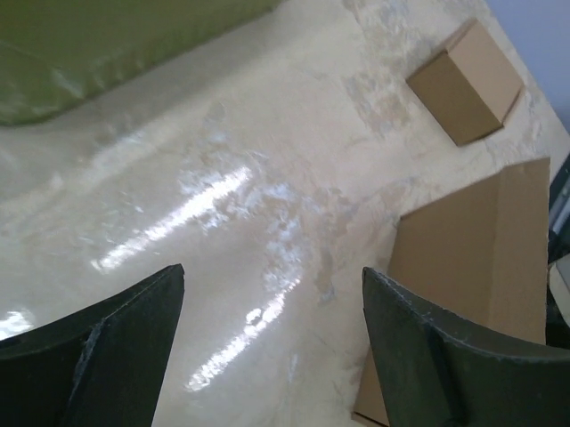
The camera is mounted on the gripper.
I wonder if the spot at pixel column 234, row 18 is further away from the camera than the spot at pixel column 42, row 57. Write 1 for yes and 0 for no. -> 1
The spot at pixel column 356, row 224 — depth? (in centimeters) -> 34.5 centimetres
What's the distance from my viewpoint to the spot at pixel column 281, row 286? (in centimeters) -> 29.5 centimetres
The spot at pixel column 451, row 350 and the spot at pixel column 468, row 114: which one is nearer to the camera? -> The spot at pixel column 451, row 350
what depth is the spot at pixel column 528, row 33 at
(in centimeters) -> 59.4 centimetres
